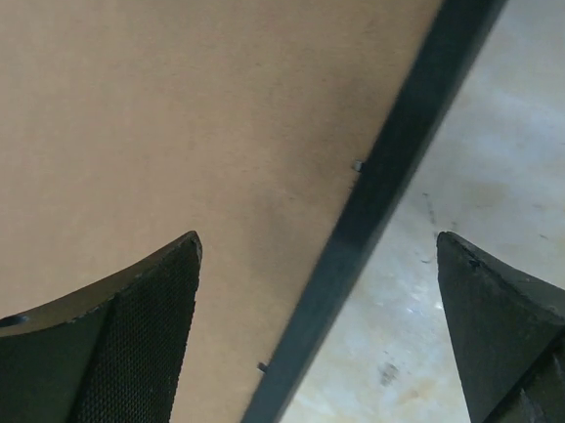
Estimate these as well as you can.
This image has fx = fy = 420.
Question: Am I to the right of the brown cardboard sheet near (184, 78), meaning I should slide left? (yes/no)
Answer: yes

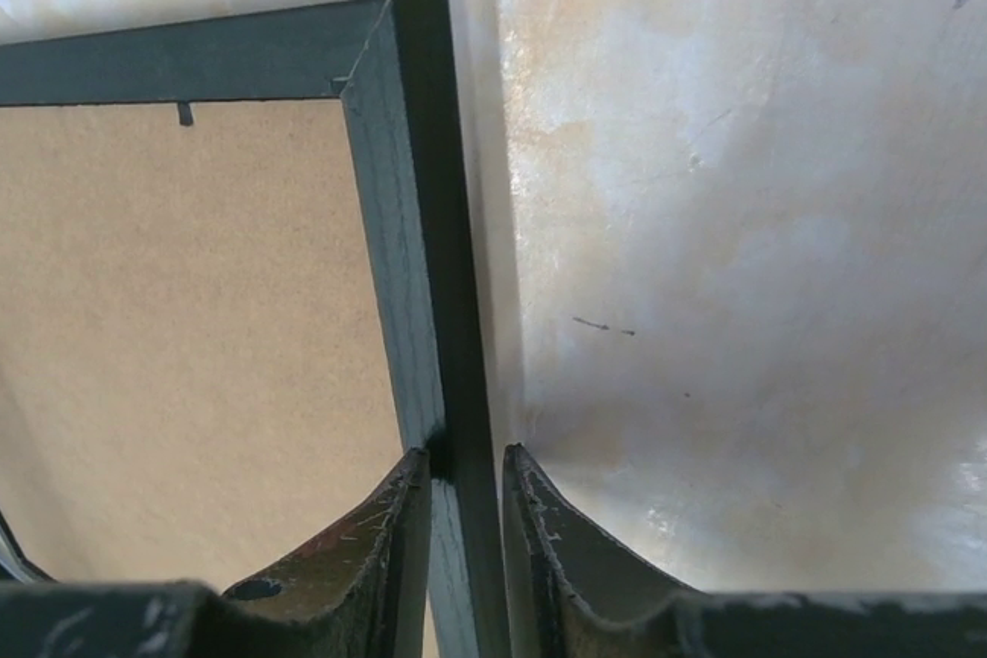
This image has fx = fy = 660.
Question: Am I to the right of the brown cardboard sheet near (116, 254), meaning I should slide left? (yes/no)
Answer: yes

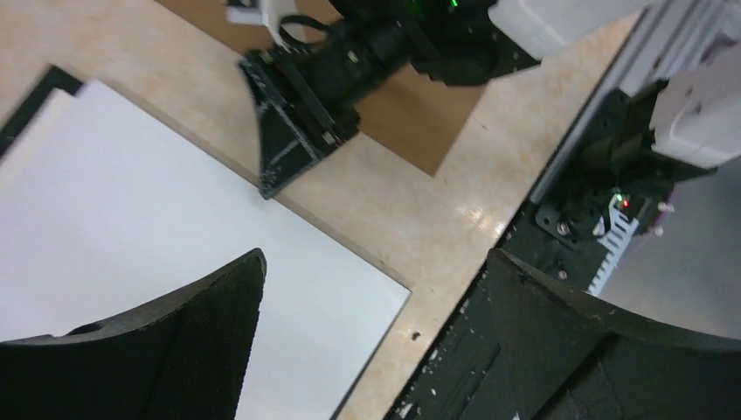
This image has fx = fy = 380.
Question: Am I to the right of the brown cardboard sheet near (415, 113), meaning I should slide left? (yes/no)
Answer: no

